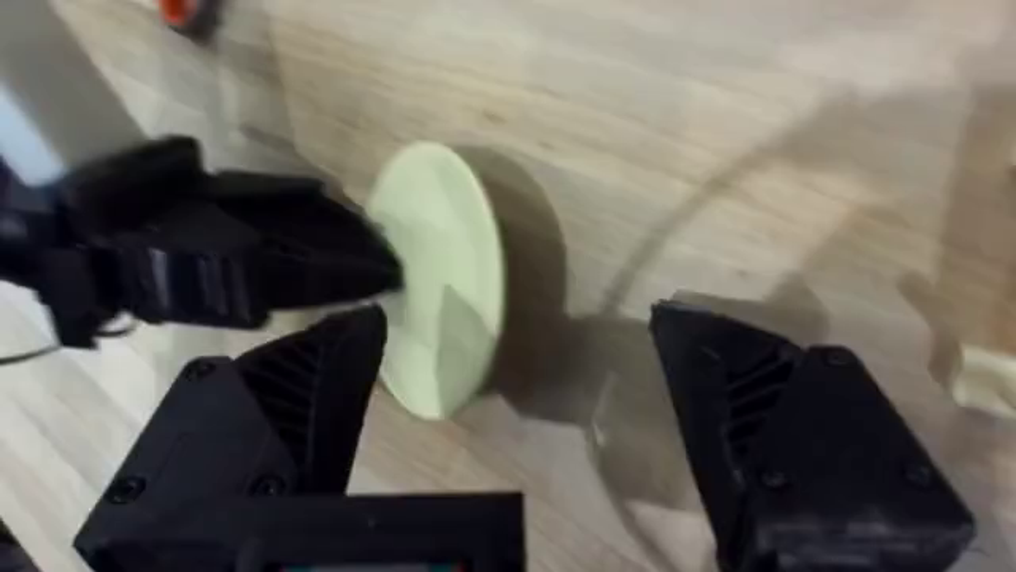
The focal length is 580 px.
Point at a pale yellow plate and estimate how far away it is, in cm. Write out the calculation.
Location: (429, 207)
Opposite edges: (427, 144), (450, 413)
Size in the image = sqrt((450 - 427)^2 + (413 - 144)^2) = 270 px
Actual size ≈ 11.4 cm
Distance = focal length * actual size / size in the image = 580 * 11.4 / 270 = 24.5 cm
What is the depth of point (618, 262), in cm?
23.0
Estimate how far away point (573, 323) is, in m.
0.242
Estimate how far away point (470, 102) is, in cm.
25.6
